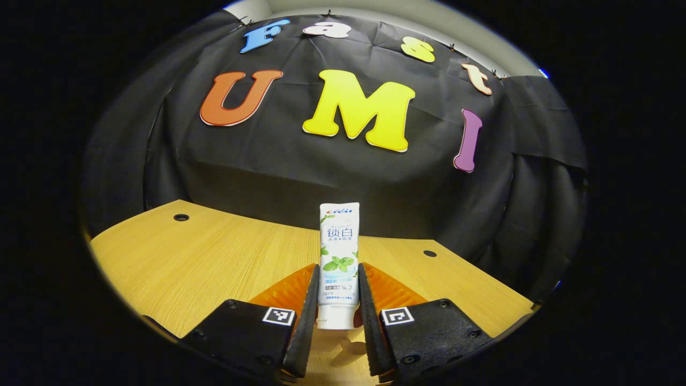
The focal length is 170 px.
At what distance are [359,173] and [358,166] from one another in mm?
24

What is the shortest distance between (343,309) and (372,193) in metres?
0.46

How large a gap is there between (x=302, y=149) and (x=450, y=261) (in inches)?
24.38

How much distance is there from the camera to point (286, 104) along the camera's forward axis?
441 millimetres

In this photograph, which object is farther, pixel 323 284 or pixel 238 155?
pixel 238 155

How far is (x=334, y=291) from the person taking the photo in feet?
0.33

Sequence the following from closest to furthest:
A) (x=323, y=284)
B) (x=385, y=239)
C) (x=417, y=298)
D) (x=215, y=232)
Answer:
(x=417, y=298) → (x=323, y=284) → (x=215, y=232) → (x=385, y=239)

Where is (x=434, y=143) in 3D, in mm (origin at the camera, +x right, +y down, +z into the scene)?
(336, -220, 521)

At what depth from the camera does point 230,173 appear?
17.67 inches

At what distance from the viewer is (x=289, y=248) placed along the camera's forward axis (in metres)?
0.38

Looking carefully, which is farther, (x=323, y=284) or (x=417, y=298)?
(x=323, y=284)

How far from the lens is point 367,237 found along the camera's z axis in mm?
558

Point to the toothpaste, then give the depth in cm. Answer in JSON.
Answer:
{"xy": [339, 252], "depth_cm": 12.1}

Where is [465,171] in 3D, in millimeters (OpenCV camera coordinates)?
(509, -124, 557)

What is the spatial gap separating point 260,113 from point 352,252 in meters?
0.53

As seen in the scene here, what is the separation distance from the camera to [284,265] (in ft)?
1.01

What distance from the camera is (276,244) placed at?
1.259 feet

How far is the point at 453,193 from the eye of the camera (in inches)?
22.62
